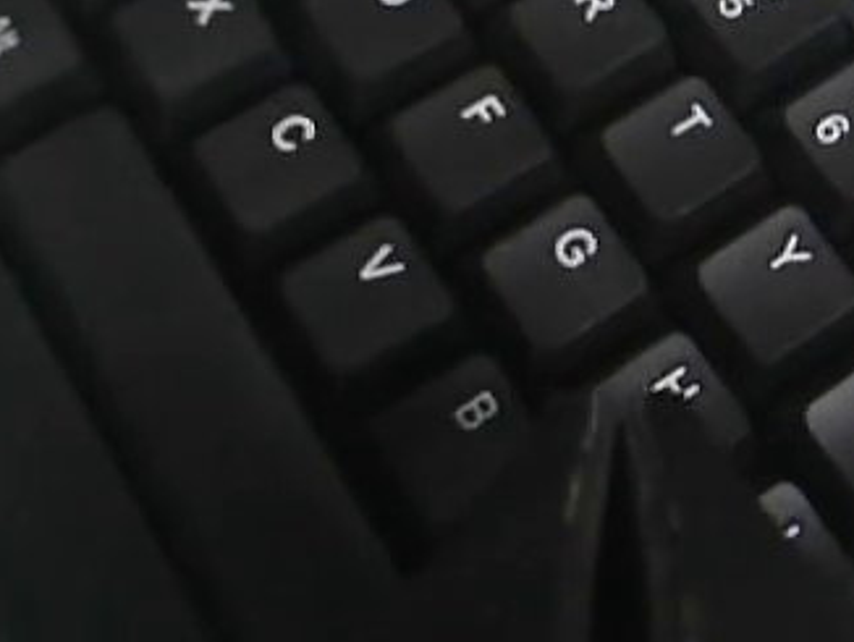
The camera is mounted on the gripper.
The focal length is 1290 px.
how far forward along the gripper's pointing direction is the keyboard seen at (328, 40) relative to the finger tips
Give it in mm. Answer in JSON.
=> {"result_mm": 44}
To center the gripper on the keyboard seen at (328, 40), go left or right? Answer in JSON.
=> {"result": "left"}
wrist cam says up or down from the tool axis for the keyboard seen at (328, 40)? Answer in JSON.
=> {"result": "up"}
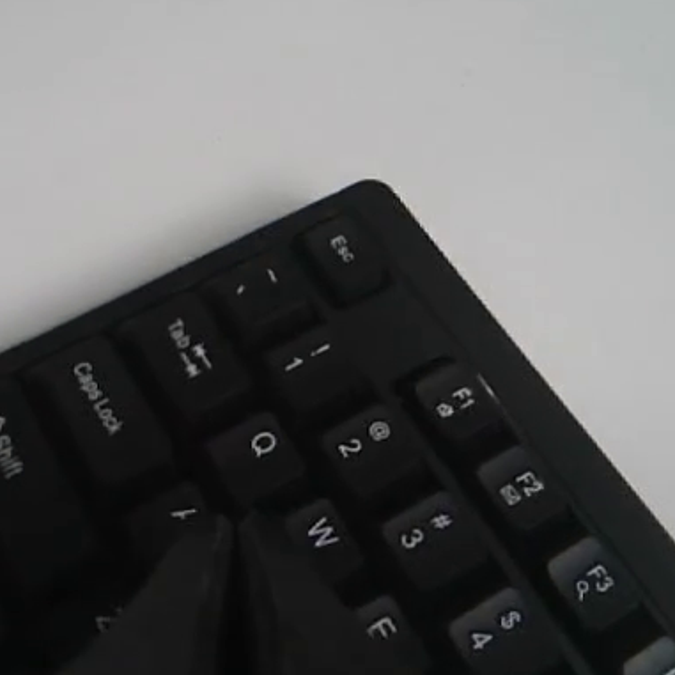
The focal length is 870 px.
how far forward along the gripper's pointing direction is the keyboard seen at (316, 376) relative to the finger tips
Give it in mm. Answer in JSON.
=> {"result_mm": 51}
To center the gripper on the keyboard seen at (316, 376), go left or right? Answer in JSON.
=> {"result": "right"}
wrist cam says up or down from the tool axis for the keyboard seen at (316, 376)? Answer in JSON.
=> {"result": "up"}
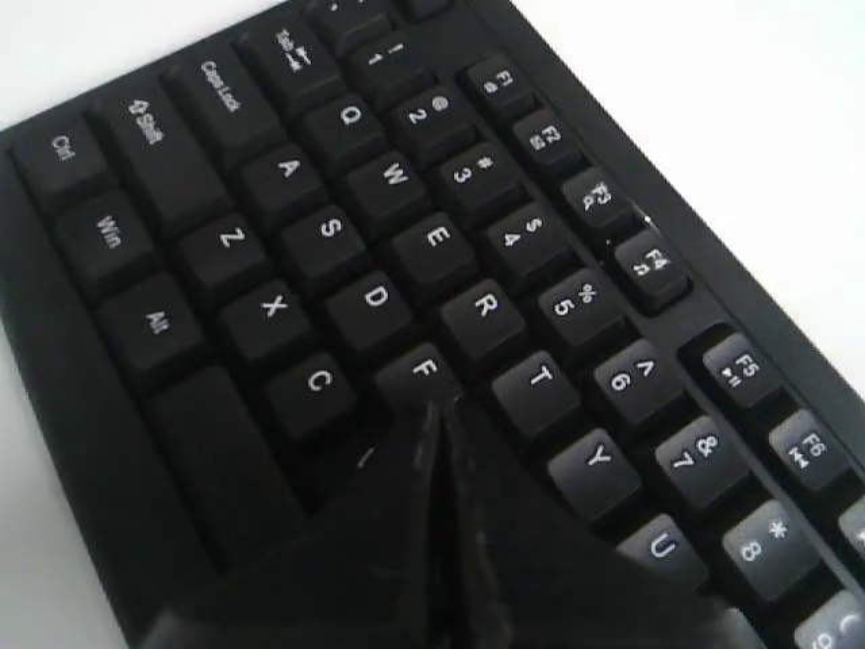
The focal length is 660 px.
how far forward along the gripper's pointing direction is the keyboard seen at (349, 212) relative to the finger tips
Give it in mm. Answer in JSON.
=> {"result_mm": 46}
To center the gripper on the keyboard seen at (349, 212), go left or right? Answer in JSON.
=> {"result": "left"}
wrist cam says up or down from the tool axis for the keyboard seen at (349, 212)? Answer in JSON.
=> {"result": "up"}
